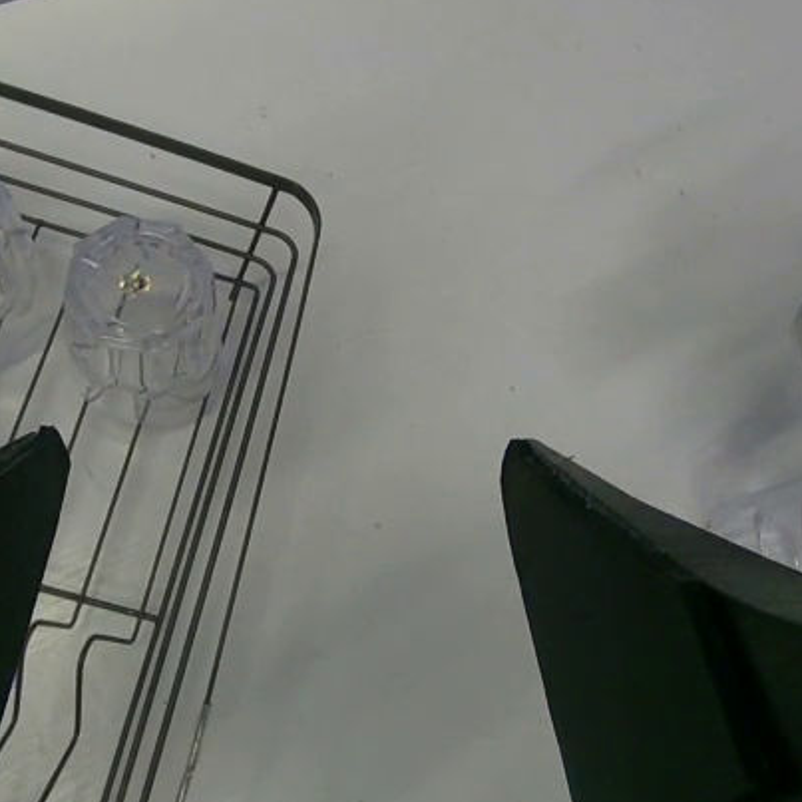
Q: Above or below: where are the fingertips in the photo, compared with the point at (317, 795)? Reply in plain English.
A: In the photo, the fingertips are above the point at (317, 795).
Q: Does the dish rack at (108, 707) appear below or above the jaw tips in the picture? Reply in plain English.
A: In the picture, the dish rack at (108, 707) is below the jaw tips.
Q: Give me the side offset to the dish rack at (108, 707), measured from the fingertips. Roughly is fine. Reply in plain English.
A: It comes to 4 inches to the left.
